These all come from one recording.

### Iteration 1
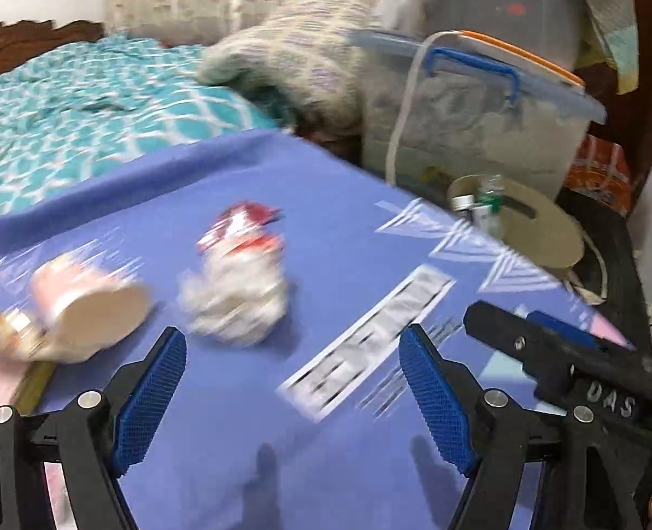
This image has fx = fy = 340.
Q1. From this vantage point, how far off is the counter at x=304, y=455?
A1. 17 centimeters.

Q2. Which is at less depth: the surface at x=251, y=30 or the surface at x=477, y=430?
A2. The surface at x=477, y=430.

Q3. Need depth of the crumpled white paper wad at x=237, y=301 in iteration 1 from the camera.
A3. 21 centimeters.

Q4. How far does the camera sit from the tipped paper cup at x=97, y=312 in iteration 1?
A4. 19 centimeters.


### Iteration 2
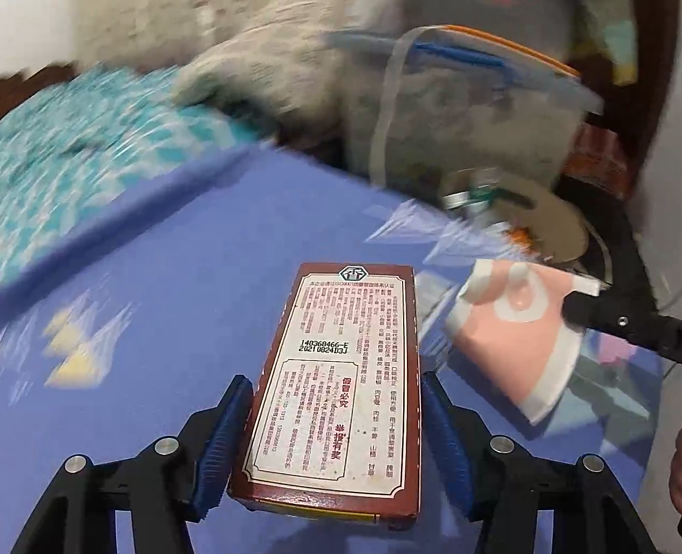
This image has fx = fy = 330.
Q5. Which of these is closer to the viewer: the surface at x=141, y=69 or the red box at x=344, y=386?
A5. The red box at x=344, y=386.

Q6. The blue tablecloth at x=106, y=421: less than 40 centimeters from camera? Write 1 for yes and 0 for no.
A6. 1

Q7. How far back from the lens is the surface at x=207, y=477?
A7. 7 centimeters.

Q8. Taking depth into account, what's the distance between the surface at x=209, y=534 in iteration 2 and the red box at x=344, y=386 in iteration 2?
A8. 13 centimeters.

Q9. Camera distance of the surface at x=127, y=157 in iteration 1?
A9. 45 centimeters.


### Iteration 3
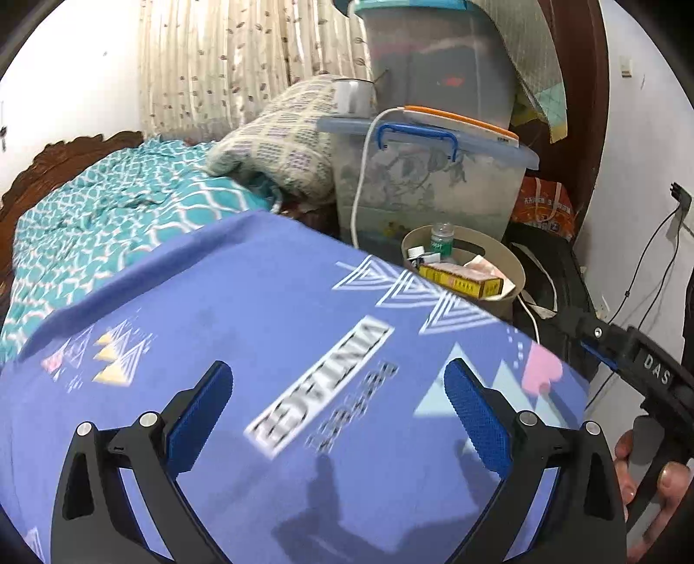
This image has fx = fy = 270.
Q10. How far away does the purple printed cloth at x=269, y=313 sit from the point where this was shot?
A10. 30 centimeters.

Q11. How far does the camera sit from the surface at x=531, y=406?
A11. 18 centimeters.

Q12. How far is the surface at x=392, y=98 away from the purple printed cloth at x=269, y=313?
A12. 49 centimeters.


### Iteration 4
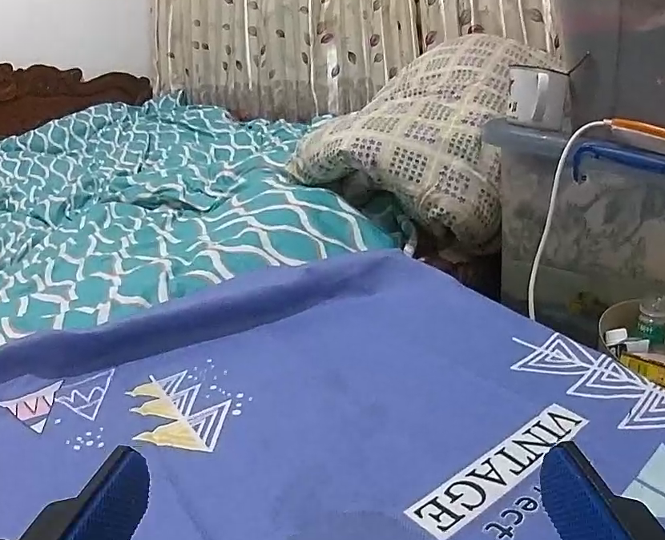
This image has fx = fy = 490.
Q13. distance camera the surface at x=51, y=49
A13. 190 centimeters.

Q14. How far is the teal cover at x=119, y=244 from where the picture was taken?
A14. 92 centimeters.

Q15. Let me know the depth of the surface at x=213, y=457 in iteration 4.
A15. 35 centimeters.

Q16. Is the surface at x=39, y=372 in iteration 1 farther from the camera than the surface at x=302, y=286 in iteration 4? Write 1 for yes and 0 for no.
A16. 0

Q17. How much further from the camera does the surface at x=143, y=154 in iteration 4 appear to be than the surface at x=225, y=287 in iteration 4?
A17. 112 centimeters.

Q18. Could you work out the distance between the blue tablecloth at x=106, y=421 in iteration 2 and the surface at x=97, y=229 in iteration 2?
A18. 26 centimeters.

